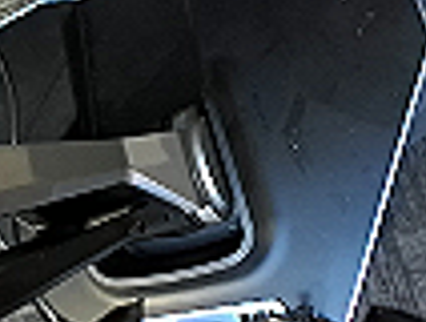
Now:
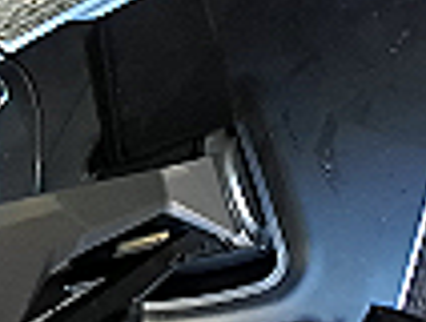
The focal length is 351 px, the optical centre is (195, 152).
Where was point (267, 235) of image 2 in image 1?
[235, 215]
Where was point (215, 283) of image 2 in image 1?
[186, 259]
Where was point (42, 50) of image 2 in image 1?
[19, 30]
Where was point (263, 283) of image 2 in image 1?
[229, 259]
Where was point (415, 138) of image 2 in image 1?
[378, 118]
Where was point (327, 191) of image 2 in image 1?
[295, 170]
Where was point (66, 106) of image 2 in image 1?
[42, 87]
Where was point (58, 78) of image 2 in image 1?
[34, 59]
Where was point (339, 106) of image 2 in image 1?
[307, 87]
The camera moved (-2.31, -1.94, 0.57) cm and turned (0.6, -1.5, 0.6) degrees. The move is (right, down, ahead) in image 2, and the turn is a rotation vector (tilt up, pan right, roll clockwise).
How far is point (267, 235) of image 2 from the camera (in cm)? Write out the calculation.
In image 1: (235, 215)
Lens distortion: small
With the camera's turn undone = (235, 215) rotated by (-0.6, 1.5, -0.6) degrees = (245, 219)
Shift in x = 245 − 267 = -22 px
Pixels from centre = 245 − 195 = 50 px
Depth = (focal length × move right − pixels from centre × move ahead) ÷ shift = (351 × (-2.31) − 50 × 0.57) ÷ (-22) = (-810.81 − 28.5) ÷ (-22) = -839.31 ÷ (-22) = 38.2 cm
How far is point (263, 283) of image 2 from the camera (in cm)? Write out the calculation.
In image 1: (229, 259)
Lens distortion: small
With the camera's turn undone = (229, 259) rotated by (-0.6, 1.5, -0.6) degrees = (240, 263)
Shift in x = 240 − 263 = -23 px
Pixels from centre = 240 − 195 = 45 px
Depth = (focal length × move right − pixels from centre × move ahead) ÷ shift = (351 × (-2.31) − 45 × 0.57) ÷ (-23) = (-810.81 − 25.65) ÷ (-23) = -836.46 ÷ (-23) = 36.4 cm
